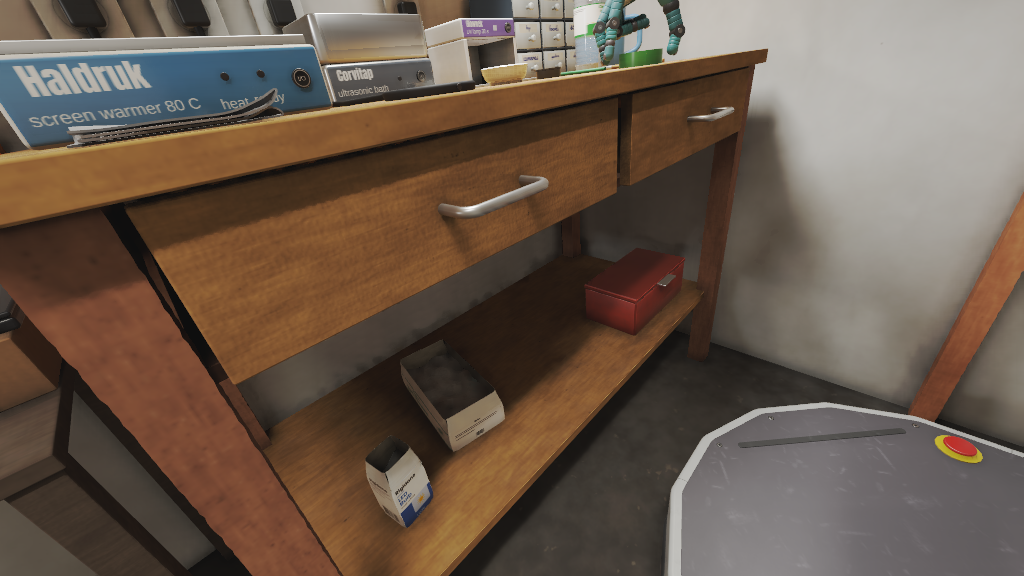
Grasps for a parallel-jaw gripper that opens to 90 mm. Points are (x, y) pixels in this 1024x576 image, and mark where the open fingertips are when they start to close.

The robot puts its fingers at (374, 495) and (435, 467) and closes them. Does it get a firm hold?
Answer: No

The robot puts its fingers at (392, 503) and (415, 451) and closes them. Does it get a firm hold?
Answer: Yes

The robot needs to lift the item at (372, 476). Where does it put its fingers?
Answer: [[366, 488], [426, 461]]

